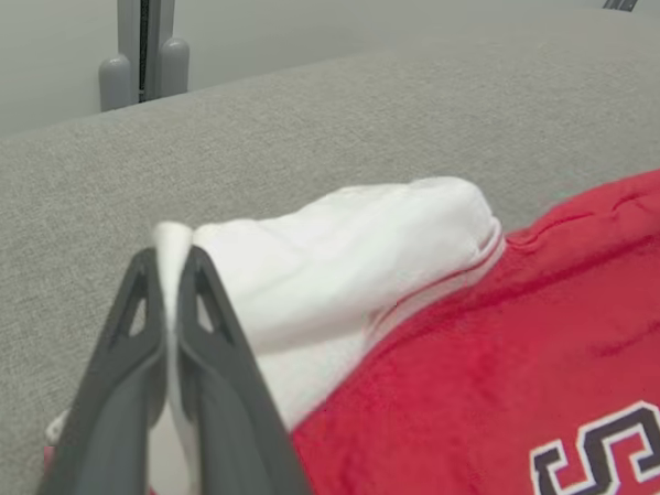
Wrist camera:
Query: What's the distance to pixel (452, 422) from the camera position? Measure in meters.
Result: 0.203 meters
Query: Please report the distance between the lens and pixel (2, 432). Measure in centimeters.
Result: 15.4 centimeters
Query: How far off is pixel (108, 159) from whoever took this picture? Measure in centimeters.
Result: 27.3 centimeters
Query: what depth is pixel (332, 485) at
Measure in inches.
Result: 6.8 inches
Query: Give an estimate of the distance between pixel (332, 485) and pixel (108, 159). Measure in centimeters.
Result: 20.2 centimeters
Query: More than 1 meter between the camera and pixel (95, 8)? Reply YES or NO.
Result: NO
